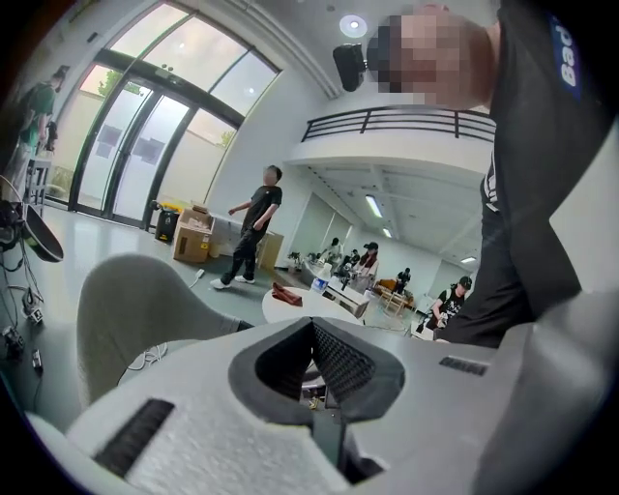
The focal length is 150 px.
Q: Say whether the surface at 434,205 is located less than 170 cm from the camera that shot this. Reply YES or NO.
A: NO
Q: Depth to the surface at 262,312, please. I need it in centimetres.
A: It's about 160.5 cm away.
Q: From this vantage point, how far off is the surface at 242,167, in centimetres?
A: 255.3 cm or so.
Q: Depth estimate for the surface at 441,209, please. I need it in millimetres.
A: 2485 mm.
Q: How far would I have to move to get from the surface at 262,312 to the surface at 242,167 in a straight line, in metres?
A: About 2.663 m, straight-line.
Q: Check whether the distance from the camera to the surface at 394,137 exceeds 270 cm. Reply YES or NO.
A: NO
